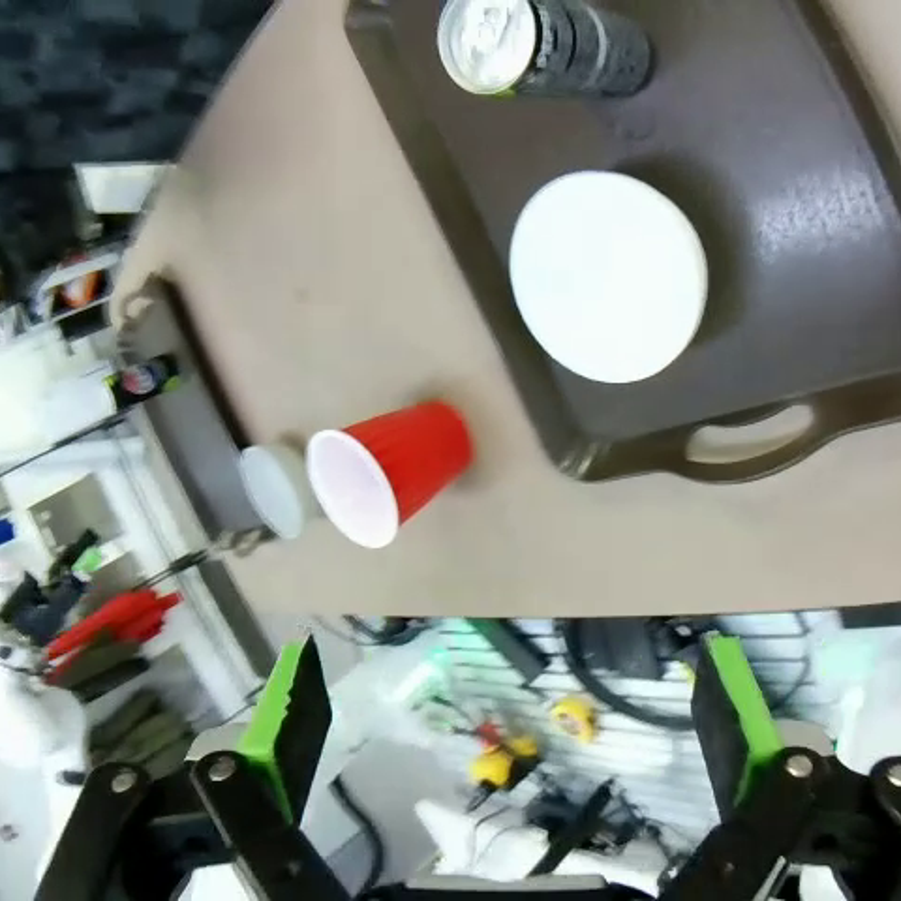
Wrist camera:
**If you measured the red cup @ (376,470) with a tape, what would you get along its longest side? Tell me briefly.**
around 131 millimetres

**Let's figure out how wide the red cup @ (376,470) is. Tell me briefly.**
It's about 82 millimetres across.

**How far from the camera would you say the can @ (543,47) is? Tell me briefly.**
Depth: 248 millimetres.

